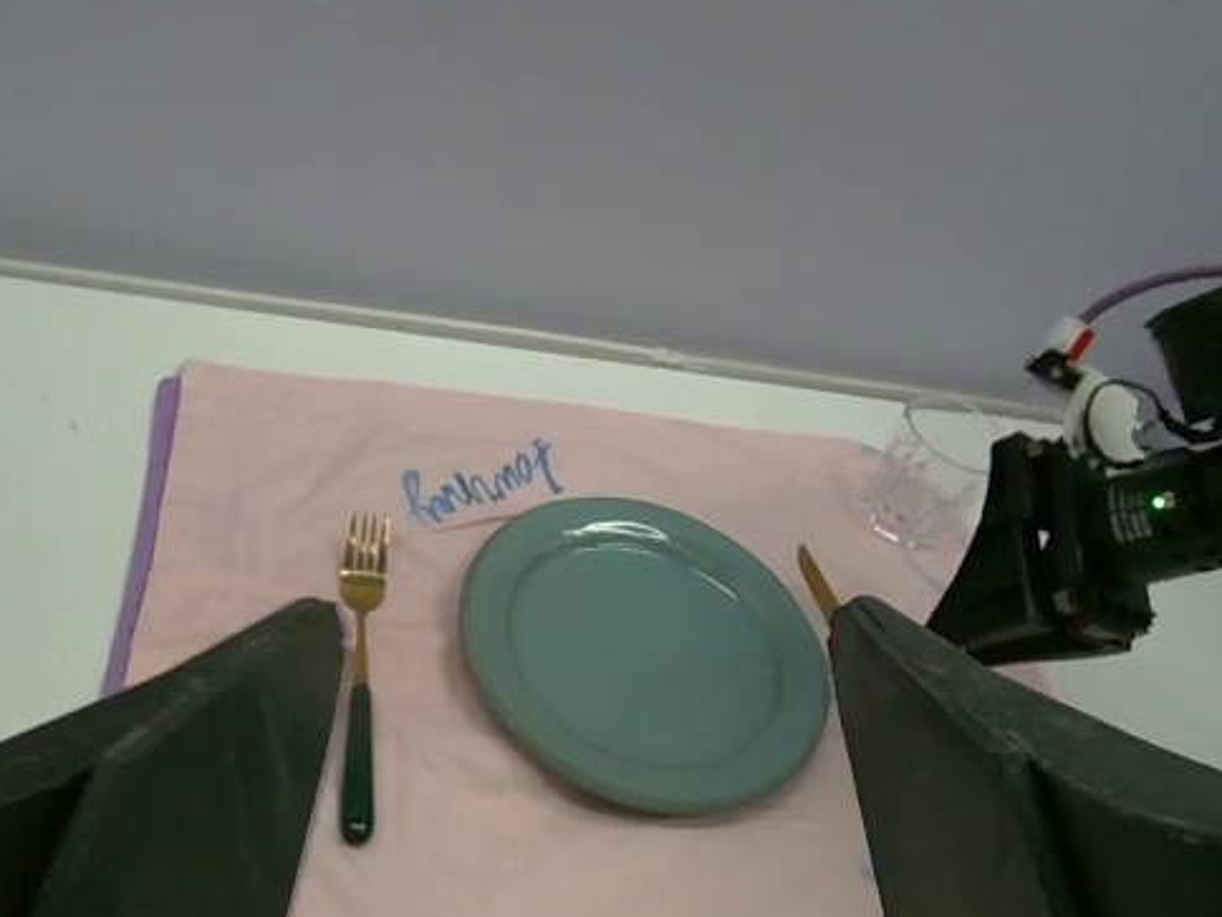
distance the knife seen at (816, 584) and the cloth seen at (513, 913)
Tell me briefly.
Looks like 31.1cm.
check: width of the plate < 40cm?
yes
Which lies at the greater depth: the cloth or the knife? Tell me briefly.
The knife is the more distant one.
